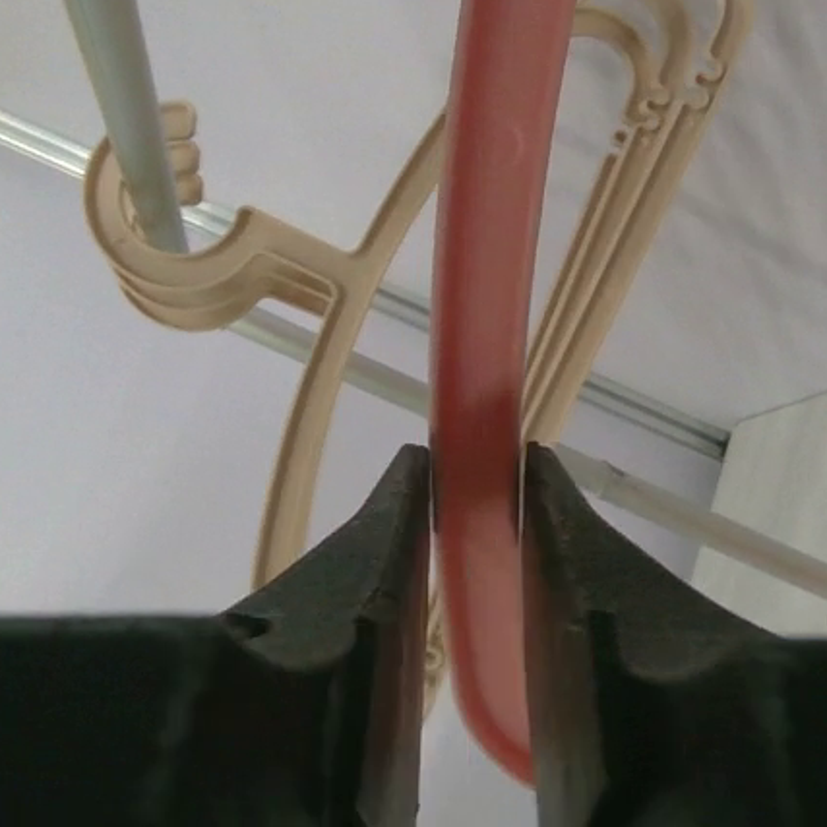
The grey rod @ (x=117, y=72) is to the right of the end effector, true?

No

Along the viewing direction, how far away is the grey rod @ (x=117, y=72)? Report lengths in cm.

29.5

